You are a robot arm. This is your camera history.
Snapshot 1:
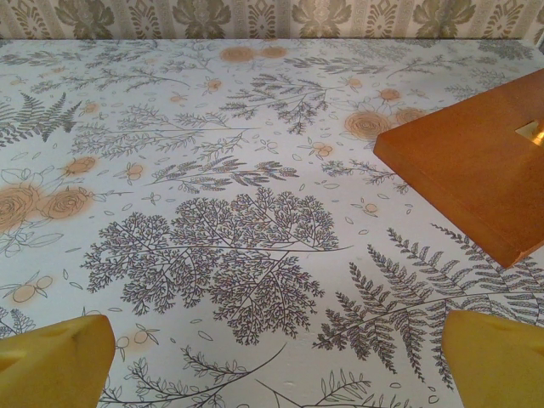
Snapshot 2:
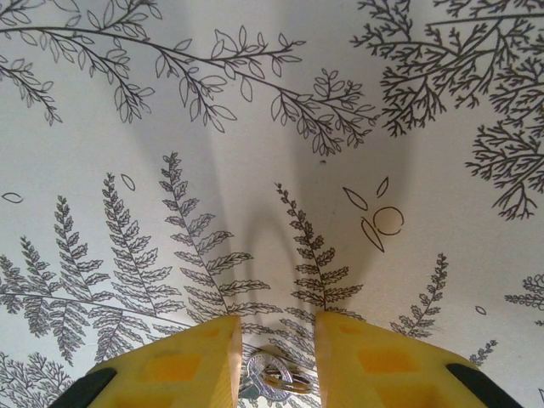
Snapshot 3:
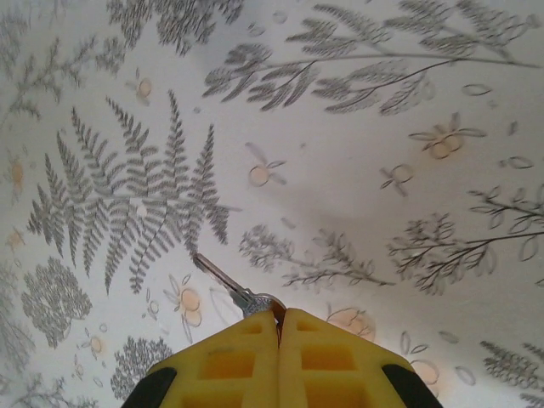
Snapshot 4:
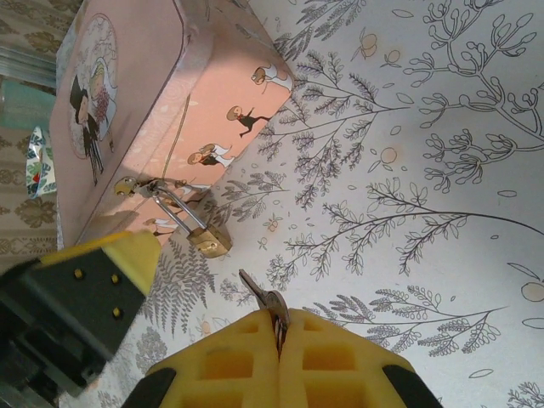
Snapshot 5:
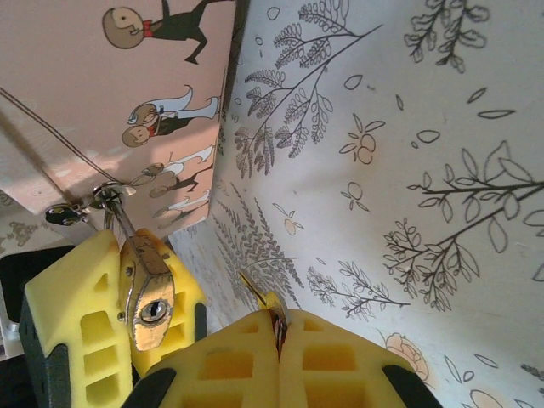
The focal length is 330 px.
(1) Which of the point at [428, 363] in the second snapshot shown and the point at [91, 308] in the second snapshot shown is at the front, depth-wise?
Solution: the point at [428, 363] in the second snapshot shown
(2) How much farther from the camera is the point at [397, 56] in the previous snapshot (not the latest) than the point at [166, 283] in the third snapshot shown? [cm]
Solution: 2.4 centimeters
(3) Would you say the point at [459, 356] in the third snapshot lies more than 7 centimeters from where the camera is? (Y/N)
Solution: Y
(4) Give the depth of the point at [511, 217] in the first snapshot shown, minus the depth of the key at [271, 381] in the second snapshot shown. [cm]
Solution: 9.5 centimeters
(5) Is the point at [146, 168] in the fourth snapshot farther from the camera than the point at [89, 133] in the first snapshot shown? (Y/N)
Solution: N
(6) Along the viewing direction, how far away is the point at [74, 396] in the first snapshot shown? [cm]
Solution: 7.7 centimeters
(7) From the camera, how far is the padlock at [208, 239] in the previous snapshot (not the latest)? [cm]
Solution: 26.0 centimeters
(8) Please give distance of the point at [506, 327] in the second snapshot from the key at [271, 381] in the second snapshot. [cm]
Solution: 6.7 centimeters
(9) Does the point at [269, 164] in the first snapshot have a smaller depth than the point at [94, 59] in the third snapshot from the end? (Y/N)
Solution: N
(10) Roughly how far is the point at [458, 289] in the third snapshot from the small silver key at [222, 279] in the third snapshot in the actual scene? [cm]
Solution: 8.8 centimeters
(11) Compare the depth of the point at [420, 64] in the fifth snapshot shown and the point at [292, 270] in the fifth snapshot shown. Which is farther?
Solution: the point at [292, 270] in the fifth snapshot shown
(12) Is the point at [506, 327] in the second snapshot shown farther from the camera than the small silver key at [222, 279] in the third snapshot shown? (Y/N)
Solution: N
